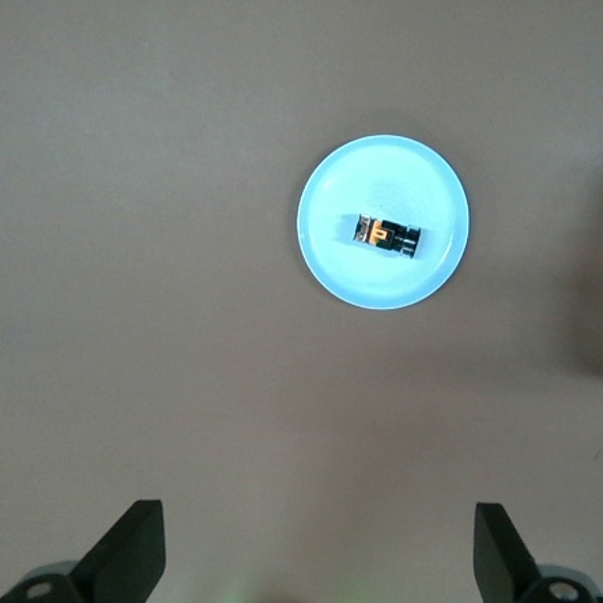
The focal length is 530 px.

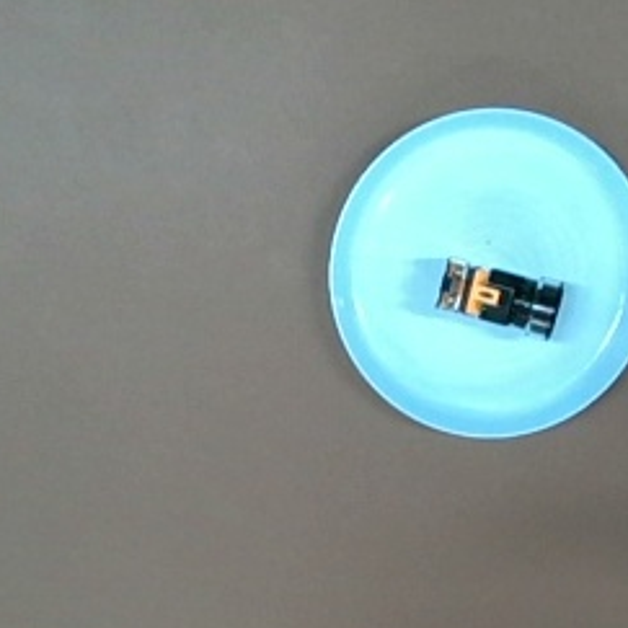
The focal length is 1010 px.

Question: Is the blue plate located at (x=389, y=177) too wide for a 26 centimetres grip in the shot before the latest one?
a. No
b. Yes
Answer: a

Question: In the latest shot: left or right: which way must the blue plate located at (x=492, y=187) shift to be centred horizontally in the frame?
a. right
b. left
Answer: b

